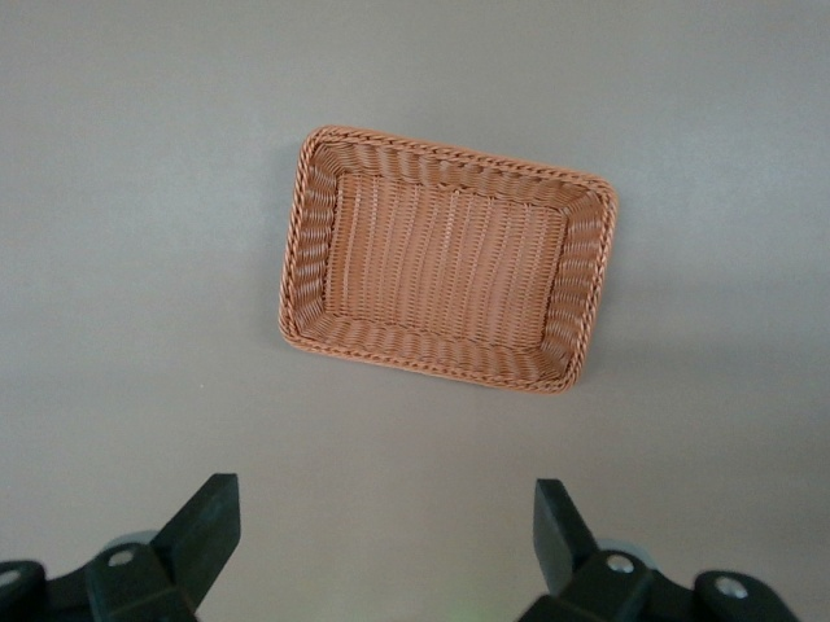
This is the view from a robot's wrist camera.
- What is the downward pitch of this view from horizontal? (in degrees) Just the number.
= 82
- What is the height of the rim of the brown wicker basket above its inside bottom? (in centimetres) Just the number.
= 6.1
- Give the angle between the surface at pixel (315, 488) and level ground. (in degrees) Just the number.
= 0
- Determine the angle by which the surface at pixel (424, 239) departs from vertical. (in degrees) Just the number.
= 90
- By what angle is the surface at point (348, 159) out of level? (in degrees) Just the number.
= 63
